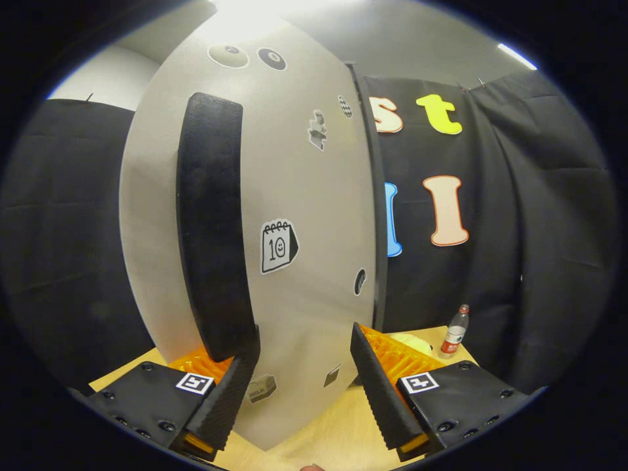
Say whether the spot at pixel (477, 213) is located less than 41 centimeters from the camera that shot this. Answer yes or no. No
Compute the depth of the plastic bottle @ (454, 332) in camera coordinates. 46.4 centimeters
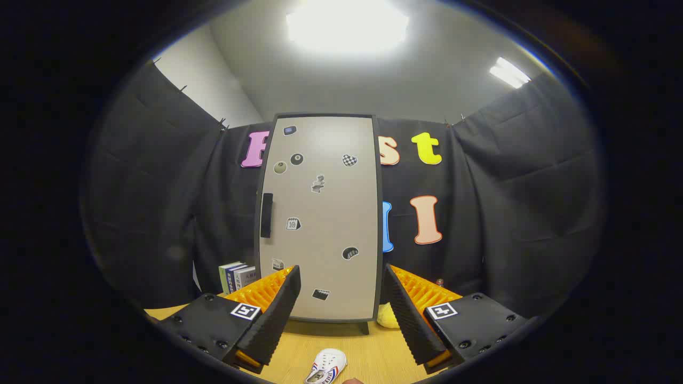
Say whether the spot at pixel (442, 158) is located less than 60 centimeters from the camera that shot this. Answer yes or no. No
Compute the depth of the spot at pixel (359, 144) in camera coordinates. 53.3 centimeters
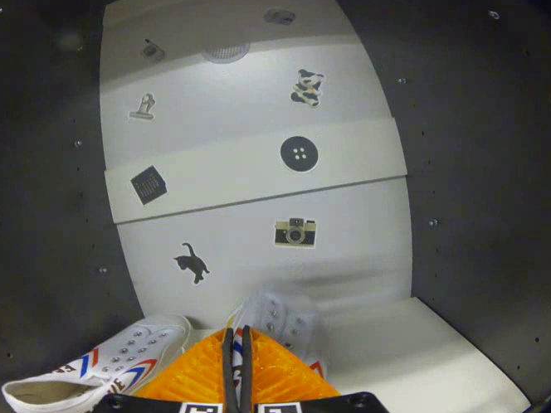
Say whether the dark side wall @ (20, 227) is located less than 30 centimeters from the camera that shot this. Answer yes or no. Yes
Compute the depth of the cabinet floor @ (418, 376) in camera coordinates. 14.9 centimeters
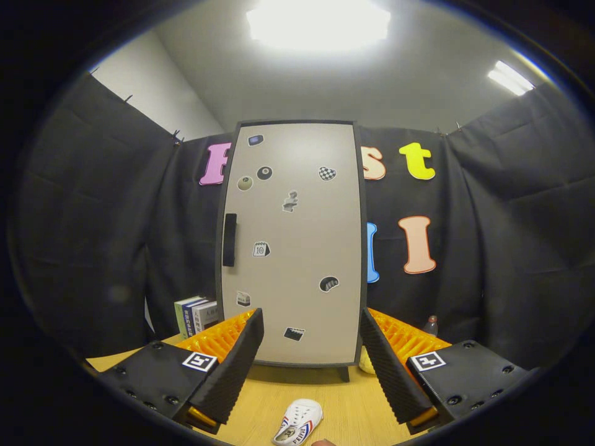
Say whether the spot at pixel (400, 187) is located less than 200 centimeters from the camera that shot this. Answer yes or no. Yes
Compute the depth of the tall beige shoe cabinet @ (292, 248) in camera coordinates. 47.4 centimeters
